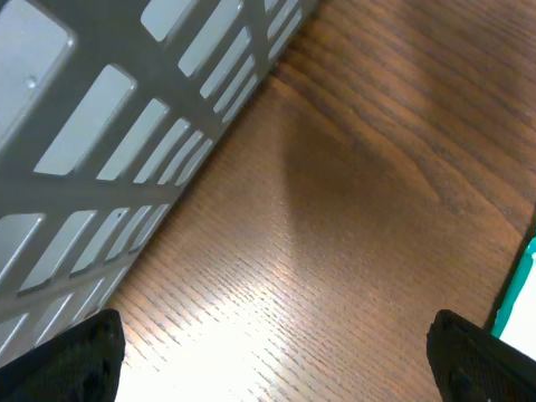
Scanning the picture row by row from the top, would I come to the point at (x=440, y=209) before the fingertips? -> Yes.
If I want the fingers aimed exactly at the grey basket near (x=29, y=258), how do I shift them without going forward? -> 7.5 centimeters to the left and 0.8 centimeters up.
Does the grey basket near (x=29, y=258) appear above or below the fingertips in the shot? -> Above.
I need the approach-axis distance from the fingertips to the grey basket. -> Roughly 2.1 centimeters.
